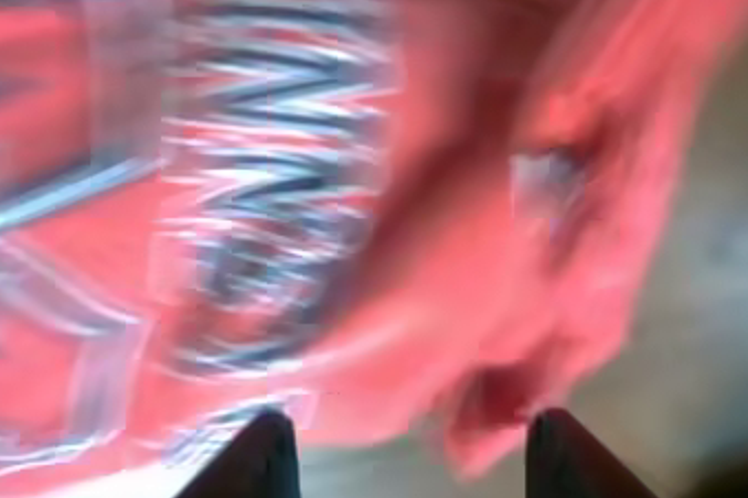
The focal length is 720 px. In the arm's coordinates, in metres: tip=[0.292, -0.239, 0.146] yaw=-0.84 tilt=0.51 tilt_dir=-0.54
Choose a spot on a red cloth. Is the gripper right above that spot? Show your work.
Red cloth: pixel (287, 166)
Spot straight below the gripper: (219, 213)
Gap right in the image ≈ 0.017 m
Gap up in the image ≈ 0.012 m
Image right, in the arm's axes = (cos(yaw), sin(yaw)) = (cos(-0.84), sin(-0.84)) = (0.667, -0.745)
Image up, in the arm's axes = (-sin(yaw), cos(yaw)) = (0.745, 0.667)
Move = gap right · image right + gap up · image up = 0.017 · (0.667, -0.745) + 0.012 · (0.745, 0.667) = (0.020, -0.005) m
Target = tip + move = (0.292, -0.239) + (0.020, -0.005) = (0.312, -0.244) m
Distance to move = √(0.020² + (-0.005)²) = 0.021 m
Lined up (within 0.02 m)? 0.021 ≥ 0.02, so no
